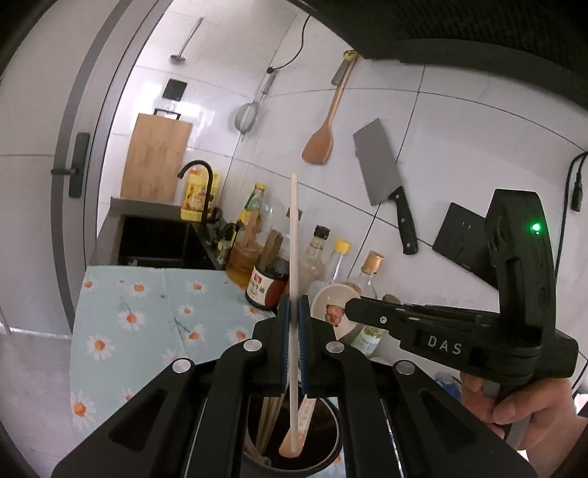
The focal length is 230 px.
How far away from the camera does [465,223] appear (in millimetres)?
294

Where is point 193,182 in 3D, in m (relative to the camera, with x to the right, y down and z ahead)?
(-0.442, -0.273, 0.888)

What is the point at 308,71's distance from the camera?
622 millimetres

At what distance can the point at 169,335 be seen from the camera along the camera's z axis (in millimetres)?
360

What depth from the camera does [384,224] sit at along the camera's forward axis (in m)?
0.421

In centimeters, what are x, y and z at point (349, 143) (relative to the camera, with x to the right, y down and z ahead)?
(12.8, -24.2, 49.2)

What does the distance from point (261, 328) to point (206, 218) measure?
2.944 ft

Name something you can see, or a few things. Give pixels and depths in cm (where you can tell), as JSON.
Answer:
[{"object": "dark holder", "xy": [294, 456]}, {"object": "long white utensil", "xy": [294, 235], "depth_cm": 14.4}]

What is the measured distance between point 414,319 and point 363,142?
17.33 inches

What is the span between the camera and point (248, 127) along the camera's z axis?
2.671 ft

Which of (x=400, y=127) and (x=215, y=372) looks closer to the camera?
(x=215, y=372)

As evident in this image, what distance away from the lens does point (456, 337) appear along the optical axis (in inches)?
3.18

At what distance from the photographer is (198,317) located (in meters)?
0.439

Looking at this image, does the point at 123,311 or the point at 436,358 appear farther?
the point at 123,311

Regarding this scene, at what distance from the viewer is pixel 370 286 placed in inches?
15.49

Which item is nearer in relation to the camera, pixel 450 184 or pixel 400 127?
pixel 450 184

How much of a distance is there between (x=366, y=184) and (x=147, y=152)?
84.8 cm

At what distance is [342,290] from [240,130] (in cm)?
88.6
